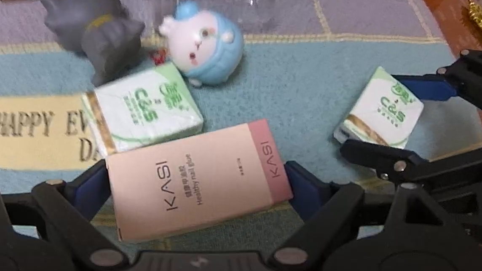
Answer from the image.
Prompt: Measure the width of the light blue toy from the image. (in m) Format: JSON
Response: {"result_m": 0.051}

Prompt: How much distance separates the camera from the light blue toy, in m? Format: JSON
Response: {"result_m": 0.182}

